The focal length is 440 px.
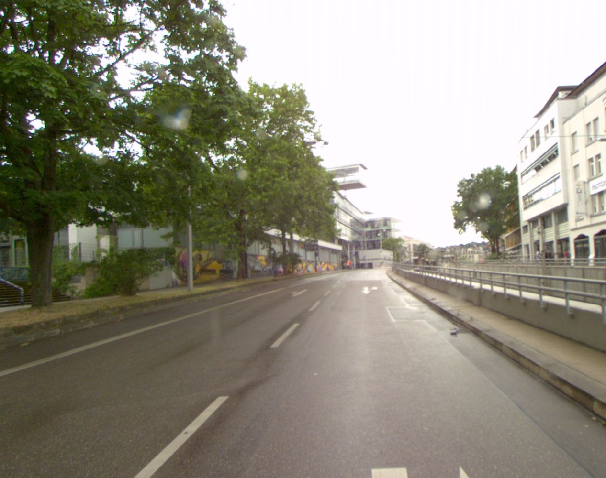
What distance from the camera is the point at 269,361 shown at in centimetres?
762

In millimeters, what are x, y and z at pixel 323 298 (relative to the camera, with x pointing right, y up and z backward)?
(1028, -2669, -19244)

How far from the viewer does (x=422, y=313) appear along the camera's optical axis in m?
12.6

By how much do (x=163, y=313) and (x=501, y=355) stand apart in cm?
1286

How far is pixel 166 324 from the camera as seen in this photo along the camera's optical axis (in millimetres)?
13283

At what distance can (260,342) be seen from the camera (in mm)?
9563

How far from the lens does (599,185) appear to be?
121ft

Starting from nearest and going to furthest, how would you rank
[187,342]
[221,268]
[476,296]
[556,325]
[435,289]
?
[556,325], [187,342], [476,296], [435,289], [221,268]

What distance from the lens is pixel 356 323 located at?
447 inches

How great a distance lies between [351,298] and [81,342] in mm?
10533

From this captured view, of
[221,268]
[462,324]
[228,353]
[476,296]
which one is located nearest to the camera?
[228,353]

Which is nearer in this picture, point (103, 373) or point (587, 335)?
point (587, 335)

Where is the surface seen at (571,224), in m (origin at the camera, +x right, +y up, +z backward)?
(28.63, 1.54, -43.03)

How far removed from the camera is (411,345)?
8.16 metres

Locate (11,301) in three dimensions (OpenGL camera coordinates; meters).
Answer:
(-14.98, -3.38, -24.90)

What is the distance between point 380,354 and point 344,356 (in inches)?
25.1

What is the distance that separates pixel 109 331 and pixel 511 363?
10.3m

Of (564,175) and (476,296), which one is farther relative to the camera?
(564,175)

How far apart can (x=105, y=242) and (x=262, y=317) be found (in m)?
23.0

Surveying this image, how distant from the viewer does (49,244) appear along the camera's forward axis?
14581 mm

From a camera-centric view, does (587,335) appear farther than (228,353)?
No

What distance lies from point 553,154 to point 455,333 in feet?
151

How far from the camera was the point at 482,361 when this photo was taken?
6.55m
